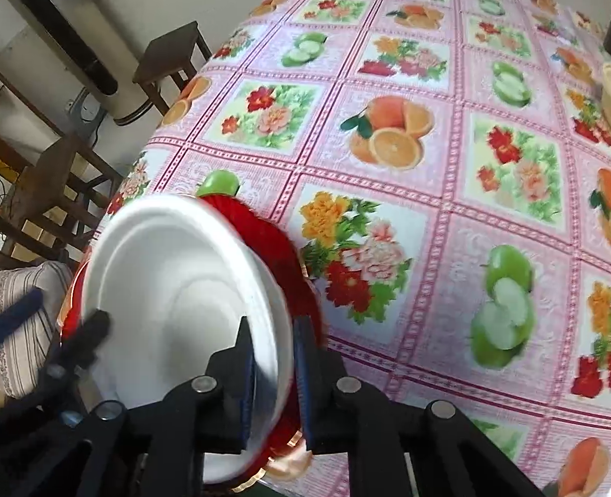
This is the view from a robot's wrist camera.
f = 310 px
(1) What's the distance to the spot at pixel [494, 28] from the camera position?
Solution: about 28.9 centimeters
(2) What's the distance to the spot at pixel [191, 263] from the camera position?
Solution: about 15.8 centimeters
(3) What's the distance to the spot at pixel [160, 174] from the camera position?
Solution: about 27.2 centimeters
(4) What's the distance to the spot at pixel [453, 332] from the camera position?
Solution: about 17.8 centimeters
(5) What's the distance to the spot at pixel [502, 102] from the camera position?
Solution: about 23.8 centimeters
